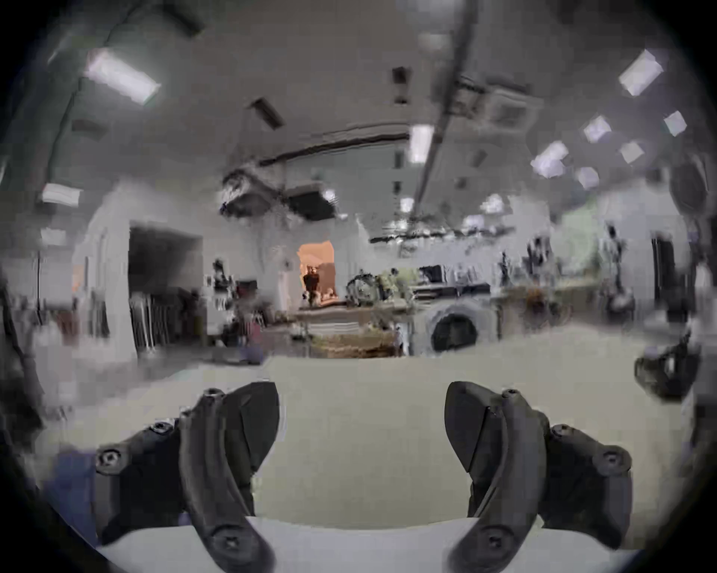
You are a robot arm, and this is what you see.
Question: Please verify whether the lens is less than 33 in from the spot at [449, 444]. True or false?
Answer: true

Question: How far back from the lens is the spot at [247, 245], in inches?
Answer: About 225.0 in from the camera.

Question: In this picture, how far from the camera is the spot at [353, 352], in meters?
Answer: Approximately 1.579 m.

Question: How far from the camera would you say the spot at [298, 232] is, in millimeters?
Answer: Looks like 6636 mm.

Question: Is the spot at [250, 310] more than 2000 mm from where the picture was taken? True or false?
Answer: true

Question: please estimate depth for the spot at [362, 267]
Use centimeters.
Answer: Depth: 668.4 cm.

